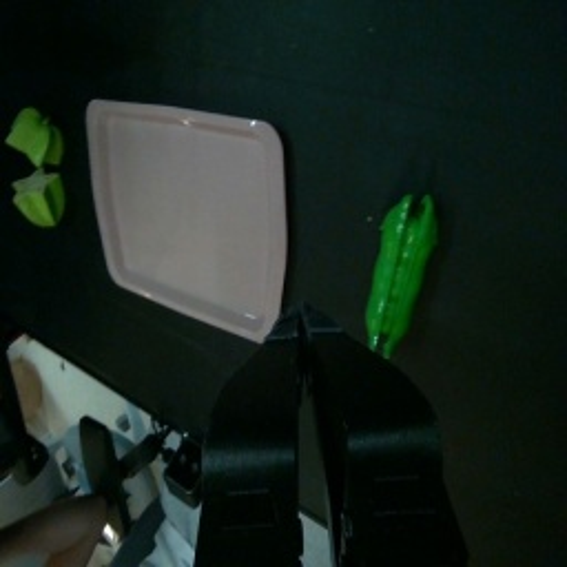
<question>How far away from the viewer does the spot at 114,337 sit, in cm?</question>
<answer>46.6 cm</answer>
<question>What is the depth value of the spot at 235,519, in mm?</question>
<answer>68 mm</answer>
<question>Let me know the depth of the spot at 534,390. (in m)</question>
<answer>0.238 m</answer>
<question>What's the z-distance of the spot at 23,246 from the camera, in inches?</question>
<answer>20.3 in</answer>
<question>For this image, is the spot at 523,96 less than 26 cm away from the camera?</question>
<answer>Yes</answer>
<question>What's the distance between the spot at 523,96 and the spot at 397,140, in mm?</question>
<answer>73 mm</answer>
